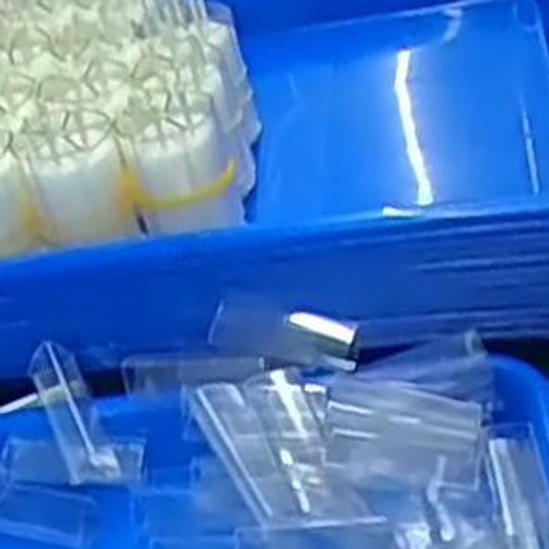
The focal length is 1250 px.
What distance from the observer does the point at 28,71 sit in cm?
52.9

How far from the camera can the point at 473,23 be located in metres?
0.62

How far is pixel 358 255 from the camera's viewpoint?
46.5 cm

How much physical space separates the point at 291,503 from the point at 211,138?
141mm

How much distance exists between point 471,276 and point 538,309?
3.0 centimetres

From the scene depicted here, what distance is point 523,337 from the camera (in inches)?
18.93

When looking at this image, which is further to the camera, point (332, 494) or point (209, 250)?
point (209, 250)

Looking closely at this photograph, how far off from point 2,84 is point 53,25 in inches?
2.06

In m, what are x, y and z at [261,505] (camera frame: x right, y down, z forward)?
(-0.004, 0.078, 0.424)

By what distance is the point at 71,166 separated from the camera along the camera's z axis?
47.0 cm

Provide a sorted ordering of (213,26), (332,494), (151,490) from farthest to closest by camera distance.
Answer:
(213,26) > (151,490) > (332,494)

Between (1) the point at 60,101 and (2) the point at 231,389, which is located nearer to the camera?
(2) the point at 231,389

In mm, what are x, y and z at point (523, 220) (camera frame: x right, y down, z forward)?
(88, -19, 448)

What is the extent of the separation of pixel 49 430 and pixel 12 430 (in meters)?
0.01

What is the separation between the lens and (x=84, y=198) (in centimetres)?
47.9

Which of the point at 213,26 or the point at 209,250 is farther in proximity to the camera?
the point at 213,26

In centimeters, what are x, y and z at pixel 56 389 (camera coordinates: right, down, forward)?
(-8.4, 4.4, 48.0)

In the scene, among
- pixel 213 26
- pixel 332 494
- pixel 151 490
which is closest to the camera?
pixel 332 494

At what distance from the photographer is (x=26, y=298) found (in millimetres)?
474

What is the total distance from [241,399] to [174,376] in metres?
0.03

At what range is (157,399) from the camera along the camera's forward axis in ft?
1.55

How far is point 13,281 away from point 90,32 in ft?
0.42

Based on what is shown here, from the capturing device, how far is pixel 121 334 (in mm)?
480
